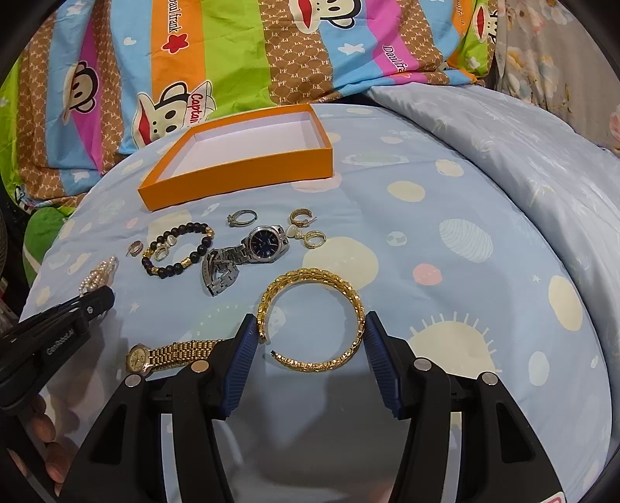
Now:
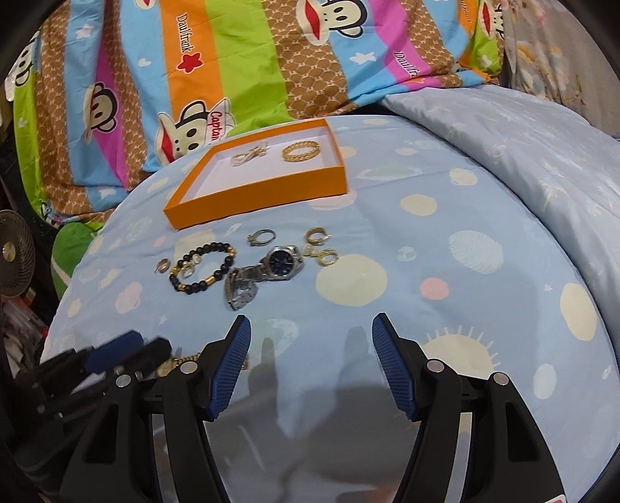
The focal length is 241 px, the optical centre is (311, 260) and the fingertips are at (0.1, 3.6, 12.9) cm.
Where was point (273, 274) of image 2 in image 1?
[255, 256]
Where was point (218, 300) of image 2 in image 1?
[195, 283]
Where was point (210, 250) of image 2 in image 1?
[186, 231]
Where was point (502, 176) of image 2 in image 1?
[488, 170]
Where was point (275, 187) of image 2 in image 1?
[257, 167]
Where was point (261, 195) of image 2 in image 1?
[241, 176]
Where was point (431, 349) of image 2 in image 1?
[427, 336]
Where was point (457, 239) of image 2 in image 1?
[447, 227]
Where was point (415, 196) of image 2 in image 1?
[403, 183]
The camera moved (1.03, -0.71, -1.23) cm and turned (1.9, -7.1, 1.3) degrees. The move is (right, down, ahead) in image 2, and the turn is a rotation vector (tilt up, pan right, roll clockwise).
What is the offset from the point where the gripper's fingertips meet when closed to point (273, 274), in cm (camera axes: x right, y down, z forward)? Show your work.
Match in image 1: (255, 256)
Lens distortion: small
Corrected for the turn = (255, 256) rotated by (-1.9, 7.1, -1.3) degrees = (286, 265)
Parallax in x = 286 - 273 = 13 px
Pixels from centre = 286 - 311 = -25 px
Depth = (focal length × move right - pixels from centre × move ahead) / parallax = (241 × 1.03 - (-25) × (-1.23)) / 13 = (248.23 - 30.75) / 13 = 217.48 / 13 = 16.7 cm
Right of the camera = (x - centre x) × depth / focal length = (273 - 311) × 16.7 / 241 = -2.6 cm
Down from the camera = (y - centre y) × depth / focal length = (274 - 260) × 16.7 / 241 = 1.0 cm
Offset = (right, down, depth) - fingertips = (-2.6, 1.0, 16.7) - (0.1, 3.6, 12.9) = (-2.7, -2.6, 3.8) cm
Between the fingers? no
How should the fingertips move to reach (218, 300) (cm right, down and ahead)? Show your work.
Match in image 1: (195, 283)
Lens distortion: too large to triangulate
Depth by eye ≈ 17.6 cm
Right of the camera ≈ -7.2 cm
Down from the camera ≈ 3.1 cm
Offset = (right, down, depth) - fingertips = (-7.2, 3.1, 17.6) - (0.1, 3.6, 12.9) = (-7.3, -0.5, 4.7) cm
Between the fingers? no
